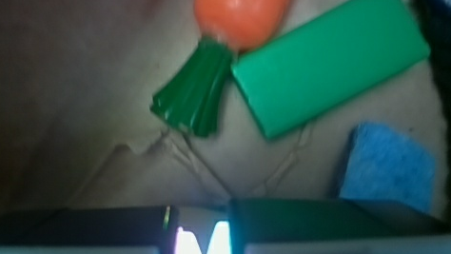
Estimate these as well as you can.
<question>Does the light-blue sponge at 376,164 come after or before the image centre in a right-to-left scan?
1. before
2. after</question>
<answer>1. before</answer>
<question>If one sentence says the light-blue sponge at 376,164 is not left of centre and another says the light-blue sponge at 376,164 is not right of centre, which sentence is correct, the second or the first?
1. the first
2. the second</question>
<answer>1. the first</answer>
